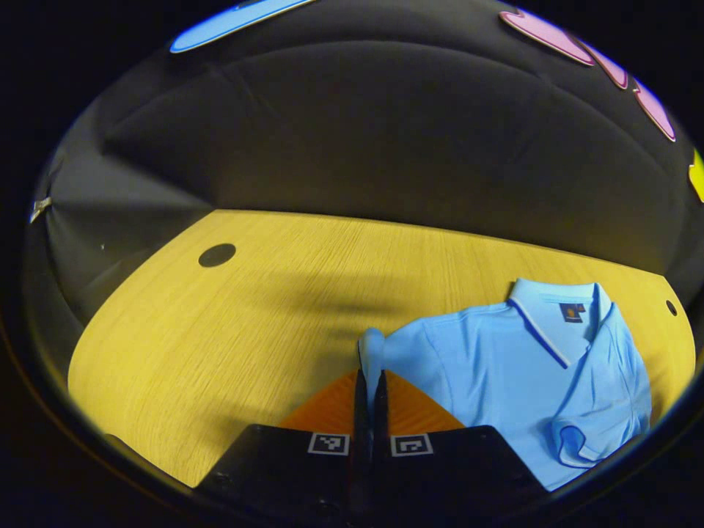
Judging by depth only, is point (558, 247) nearer to the viewer than the tabletop at (213, 344)? No
How far is it from point (558, 247) over to the tabletop at (213, 344)? 46 centimetres
Tell me how far into the scene point (540, 372) sits, measured from the camera. 13 centimetres
Give me the range from the camera to point (415, 323). 19 centimetres
Point (452, 341) vs point (452, 402), which is nearer the lens? Point (452, 402)
Compute the depth of point (364, 303) in camera coordinates. 21 centimetres
What's the camera's distance to point (454, 337)? 18 centimetres
How far off is point (415, 323) from point (452, 402)? 8 centimetres
